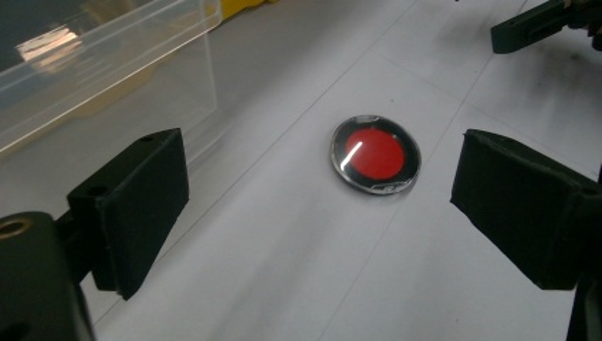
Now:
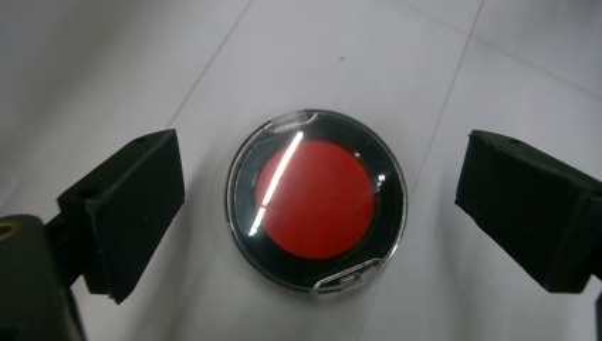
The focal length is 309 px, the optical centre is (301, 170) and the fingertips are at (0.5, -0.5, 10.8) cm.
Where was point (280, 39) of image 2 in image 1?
[361, 86]
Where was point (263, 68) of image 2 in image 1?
[351, 97]
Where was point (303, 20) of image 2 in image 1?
[373, 80]
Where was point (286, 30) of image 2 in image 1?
[364, 83]
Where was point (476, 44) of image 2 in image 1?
[466, 106]
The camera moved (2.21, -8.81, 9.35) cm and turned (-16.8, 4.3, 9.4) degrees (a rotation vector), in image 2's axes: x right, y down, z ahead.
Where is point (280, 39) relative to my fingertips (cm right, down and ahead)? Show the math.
Same point in image 1: (361, 86)
Lens distortion: small
With the camera's turn undone = (361, 86) rotated by (16.8, -4.3, -9.4) degrees = (319, -30)
Disparity in y = -30 - 39 = -69 px
Pixels from centre = -30 - 170 = -200 px
Depth = (focal length * move down - pixels from centre * move ahead) / disparity = (309 * (-8.81) - (-200) * 9.35) / (-69) = (-2722.29 - (-1870)) / (-69) = -852.29 / (-69) = 12.4 cm
Right of the camera = (x - centre x) * depth / focal length = (280 - 301) * 12.4 / 309 = -0.8 cm
Down from the camera = (y - centre y) * depth / focal length = (39 - 170) * 12.4 / 309 = -5.3 cm
From the fingertips = (right, down, depth) - fingertips = (-0.8, -5.3, 12.4) - (0.5, -0.5, 10.8) = (-1.3, -4.8, 1.6) cm
Between the fingers? no
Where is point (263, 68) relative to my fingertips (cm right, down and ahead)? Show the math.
Same point in image 1: (351, 97)
Lens distortion: small
With the camera's turn undone = (351, 97) rotated by (16.8, -4.3, -9.4) degrees = (310, -14)
Disparity in y = -14 - 68 = -82 px
Pixels from centre = -14 - 170 = -184 px
Depth = (focal length * move down - pixels from centre * move ahead) / disparity = (309 * (-8.81) - (-184) * 9.35) / (-82) = (-2722.29 - (-1720.4)) / (-82) = -1001.89 / (-82) = 12.2 cm
Right of the camera = (x - centre x) * depth / focal length = (263 - 301) * 12.2 / 309 = -1.5 cm
Down from the camera = (y - centre y) * depth / focal length = (68 - 170) * 12.2 / 309 = -4.0 cm
From the fingertips = (right, down, depth) - fingertips = (-1.5, -4.0, 12.2) - (0.5, -0.5, 10.8) = (-2.0, -3.5, 1.4) cm
Between the fingers? no
